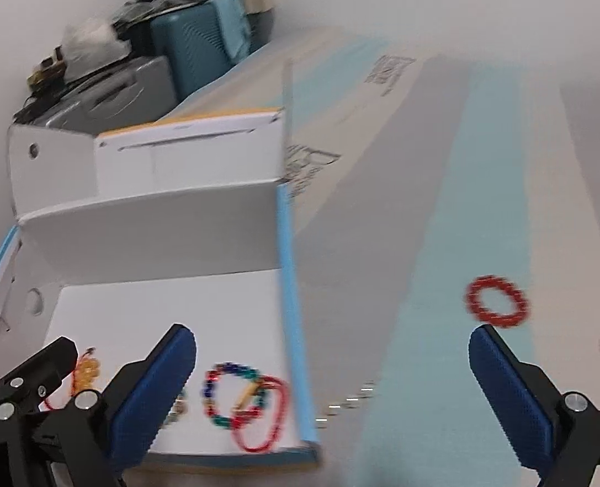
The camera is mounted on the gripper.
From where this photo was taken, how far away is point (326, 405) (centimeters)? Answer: 27.6 centimeters
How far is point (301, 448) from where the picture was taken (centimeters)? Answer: 15.4 centimeters
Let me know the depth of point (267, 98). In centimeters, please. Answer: 78.9 centimeters
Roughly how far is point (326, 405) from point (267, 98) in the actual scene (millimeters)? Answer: 725 millimeters
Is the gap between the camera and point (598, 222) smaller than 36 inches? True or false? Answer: true
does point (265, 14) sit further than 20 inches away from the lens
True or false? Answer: true
